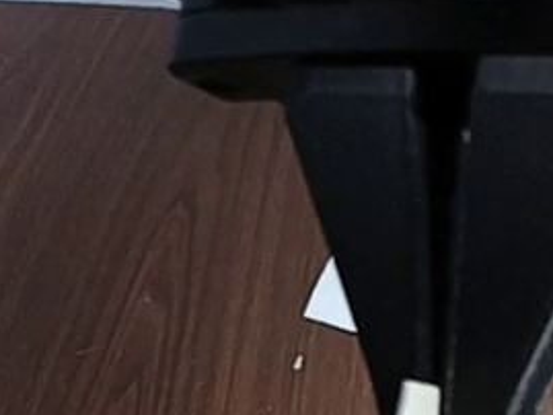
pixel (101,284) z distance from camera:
423mm.
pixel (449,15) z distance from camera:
84mm.
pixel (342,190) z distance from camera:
93mm.
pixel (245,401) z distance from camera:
370mm.
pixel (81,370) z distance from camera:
379mm.
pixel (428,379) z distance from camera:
91mm.
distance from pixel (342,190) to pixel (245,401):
299mm.
